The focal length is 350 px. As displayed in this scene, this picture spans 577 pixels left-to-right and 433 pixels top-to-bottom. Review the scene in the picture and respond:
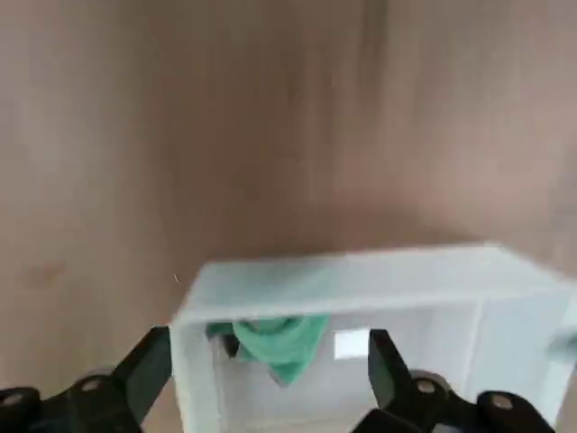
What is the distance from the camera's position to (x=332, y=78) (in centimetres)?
28.1

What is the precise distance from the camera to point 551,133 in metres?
0.32

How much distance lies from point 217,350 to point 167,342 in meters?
0.23

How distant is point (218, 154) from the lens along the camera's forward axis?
294 millimetres

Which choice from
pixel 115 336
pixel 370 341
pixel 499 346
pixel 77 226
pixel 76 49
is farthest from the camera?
pixel 499 346

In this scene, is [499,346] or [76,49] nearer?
[76,49]

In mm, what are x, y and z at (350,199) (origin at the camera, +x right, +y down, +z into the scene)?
(55, -20, 323)

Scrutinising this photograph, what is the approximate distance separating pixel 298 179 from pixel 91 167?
173 millimetres

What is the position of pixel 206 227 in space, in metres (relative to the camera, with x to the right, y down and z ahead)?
(-0.075, 0.006, 0.317)

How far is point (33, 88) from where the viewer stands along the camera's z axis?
25.9cm

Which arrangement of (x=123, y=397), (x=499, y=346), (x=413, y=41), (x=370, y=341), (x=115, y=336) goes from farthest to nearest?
(x=499, y=346), (x=115, y=336), (x=413, y=41), (x=370, y=341), (x=123, y=397)

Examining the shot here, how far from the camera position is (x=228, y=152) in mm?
294

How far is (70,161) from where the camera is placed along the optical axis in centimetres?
28.2

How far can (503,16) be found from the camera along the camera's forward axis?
0.28 meters

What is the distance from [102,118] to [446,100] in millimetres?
284

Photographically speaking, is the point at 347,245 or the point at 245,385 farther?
the point at 245,385

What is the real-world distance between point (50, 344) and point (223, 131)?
0.900 ft

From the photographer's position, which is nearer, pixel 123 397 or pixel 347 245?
pixel 123 397

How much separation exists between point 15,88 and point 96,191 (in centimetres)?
9.1

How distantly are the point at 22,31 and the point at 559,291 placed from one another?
49.5cm

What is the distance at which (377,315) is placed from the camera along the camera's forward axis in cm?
37.2

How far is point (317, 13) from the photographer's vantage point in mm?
262

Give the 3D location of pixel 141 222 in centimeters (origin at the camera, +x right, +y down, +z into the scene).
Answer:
(-13.2, 0.1, 30.8)
